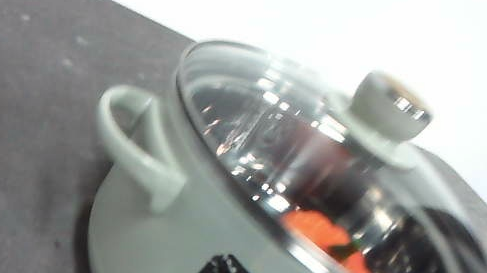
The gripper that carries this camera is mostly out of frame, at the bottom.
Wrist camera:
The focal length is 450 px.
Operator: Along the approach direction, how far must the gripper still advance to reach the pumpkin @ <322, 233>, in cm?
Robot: approximately 15 centimetres
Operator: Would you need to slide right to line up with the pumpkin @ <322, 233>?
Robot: yes
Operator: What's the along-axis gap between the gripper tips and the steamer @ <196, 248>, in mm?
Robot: approximately 76 millimetres
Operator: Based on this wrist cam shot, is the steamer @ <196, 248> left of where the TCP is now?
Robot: yes
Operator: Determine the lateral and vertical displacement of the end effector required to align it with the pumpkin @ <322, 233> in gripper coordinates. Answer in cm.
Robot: right 6 centimetres, down 7 centimetres
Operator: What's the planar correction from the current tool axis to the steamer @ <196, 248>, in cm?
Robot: left 1 centimetre, down 4 centimetres
